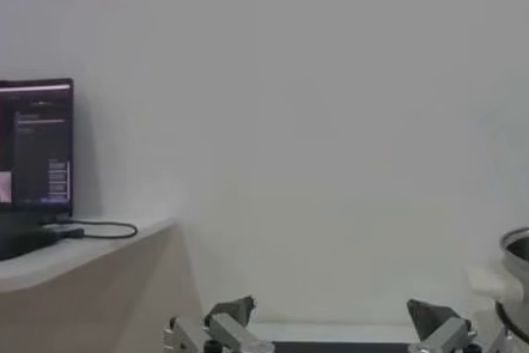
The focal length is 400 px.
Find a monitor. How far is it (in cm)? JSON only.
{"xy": [1, 122], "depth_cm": 72.4}
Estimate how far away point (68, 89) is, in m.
0.71
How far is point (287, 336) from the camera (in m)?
0.69
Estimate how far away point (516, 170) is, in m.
0.66
